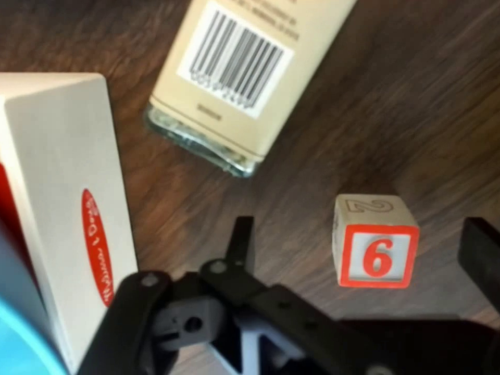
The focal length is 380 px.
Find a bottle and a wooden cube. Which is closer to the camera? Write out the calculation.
Bottle: pixel (239, 78), depth ≈ 11.7 cm
Wooden cube: pixel (378, 256), depth ≈ 15.5 cm
Compare the depths: 11.7 < 15.5
Closer: bottle
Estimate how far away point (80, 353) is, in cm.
14.1
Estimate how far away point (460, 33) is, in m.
0.15
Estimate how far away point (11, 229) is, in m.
0.13
